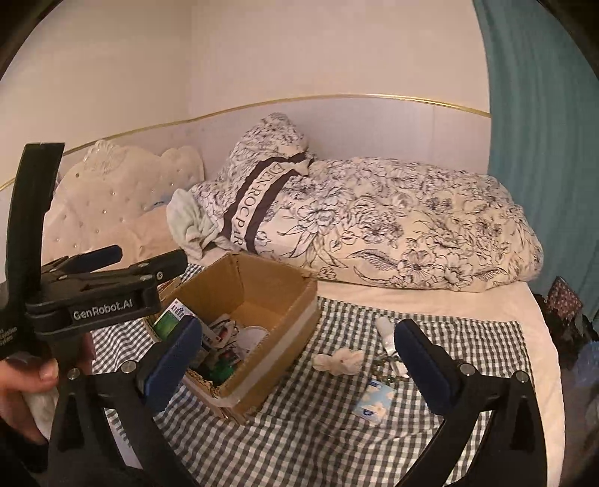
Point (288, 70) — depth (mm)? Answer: Approx. 1070 mm.
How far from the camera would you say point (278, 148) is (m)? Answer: Approx. 0.851 m.
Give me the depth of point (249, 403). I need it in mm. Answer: Approx. 282 mm.
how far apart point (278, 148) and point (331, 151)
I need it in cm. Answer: Approx. 48.5 cm.
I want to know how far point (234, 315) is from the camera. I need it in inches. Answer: Approx. 21.2 in.
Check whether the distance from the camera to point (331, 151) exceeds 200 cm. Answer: No.
